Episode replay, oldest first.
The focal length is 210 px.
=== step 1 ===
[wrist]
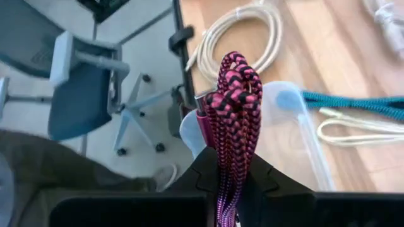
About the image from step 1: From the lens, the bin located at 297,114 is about 0.26m away.
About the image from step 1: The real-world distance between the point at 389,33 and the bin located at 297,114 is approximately 0.13m.
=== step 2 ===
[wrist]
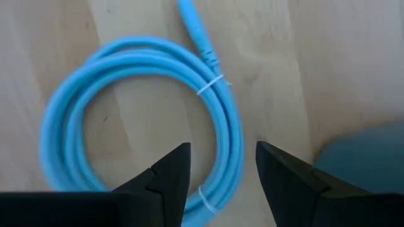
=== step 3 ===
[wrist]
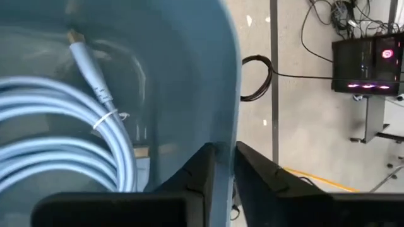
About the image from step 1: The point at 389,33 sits 0.22m from the camera.
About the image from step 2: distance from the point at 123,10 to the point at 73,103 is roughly 0.07m
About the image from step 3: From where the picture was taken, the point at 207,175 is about 0.07m away.
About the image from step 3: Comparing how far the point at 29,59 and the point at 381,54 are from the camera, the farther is the point at 381,54.
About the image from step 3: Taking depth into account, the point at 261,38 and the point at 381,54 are 0.95m apart.
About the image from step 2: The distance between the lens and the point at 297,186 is 0.07m.
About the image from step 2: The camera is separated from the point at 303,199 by 0.06m.
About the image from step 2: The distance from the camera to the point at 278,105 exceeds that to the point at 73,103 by 0.03m.
